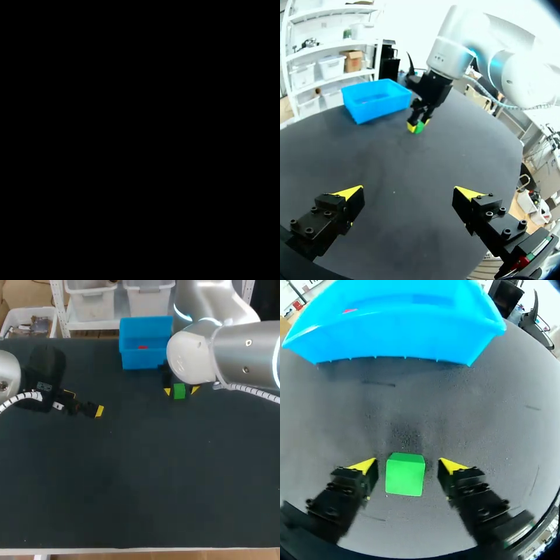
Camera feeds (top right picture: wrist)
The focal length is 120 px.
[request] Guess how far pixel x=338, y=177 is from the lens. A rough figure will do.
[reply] Depth: 0.22 m.
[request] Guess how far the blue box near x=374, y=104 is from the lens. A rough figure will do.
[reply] Depth: 0.35 m.
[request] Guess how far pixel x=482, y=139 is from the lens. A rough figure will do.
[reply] Depth: 0.49 m.
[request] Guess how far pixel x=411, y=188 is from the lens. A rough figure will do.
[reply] Depth: 0.26 m.
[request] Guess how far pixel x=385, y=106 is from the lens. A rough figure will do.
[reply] Depth: 0.40 m.
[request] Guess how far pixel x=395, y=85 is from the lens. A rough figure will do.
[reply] Depth: 0.48 m.
